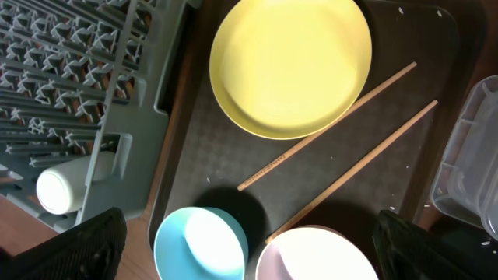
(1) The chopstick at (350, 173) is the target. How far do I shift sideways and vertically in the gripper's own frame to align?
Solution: You'd move 11.3 cm right and 7.9 cm down.
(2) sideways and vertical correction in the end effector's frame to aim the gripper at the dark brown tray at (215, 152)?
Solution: You'd move 4.3 cm left and 8.3 cm down.
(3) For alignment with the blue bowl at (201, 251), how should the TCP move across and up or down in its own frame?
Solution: Move 6.2 cm left and 20.6 cm down.
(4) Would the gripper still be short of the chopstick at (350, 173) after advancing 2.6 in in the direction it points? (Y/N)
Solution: Y
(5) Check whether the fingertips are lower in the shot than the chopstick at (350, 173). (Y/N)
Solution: Y.
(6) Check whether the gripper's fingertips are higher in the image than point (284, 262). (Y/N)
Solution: Y.
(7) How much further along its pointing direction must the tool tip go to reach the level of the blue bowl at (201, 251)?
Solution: About 17.2 cm along the axis.
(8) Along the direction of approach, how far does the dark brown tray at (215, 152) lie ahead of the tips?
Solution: 22.5 cm along the approach axis.
